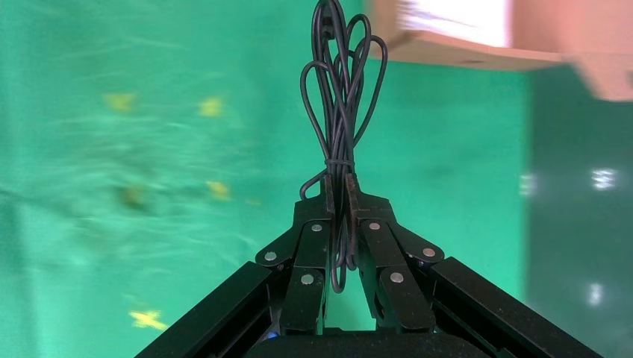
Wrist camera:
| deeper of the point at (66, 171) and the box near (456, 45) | The box near (456, 45). |
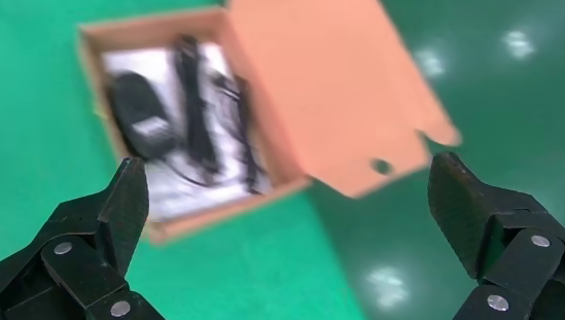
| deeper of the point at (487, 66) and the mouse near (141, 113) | The point at (487, 66). |
